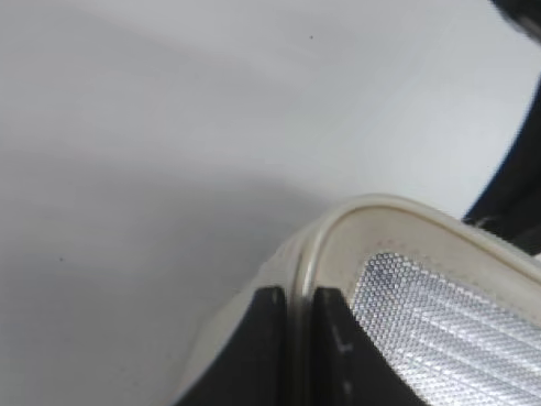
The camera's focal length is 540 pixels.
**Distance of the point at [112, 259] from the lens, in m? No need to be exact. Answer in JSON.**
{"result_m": 0.25}

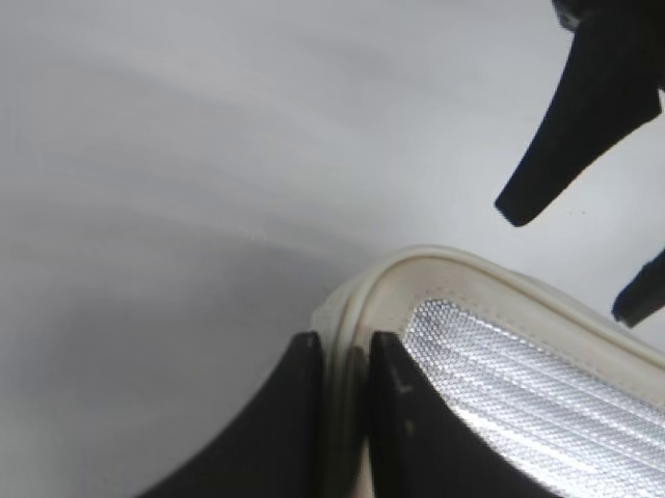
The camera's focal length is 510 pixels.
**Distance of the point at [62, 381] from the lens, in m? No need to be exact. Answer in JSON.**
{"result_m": 0.23}

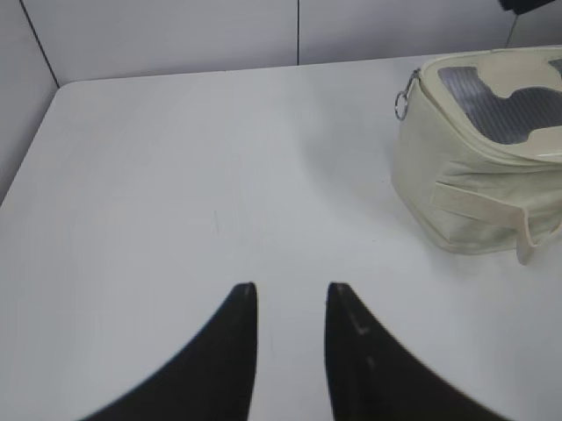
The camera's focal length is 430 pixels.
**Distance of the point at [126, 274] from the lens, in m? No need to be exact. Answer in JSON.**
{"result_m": 0.44}

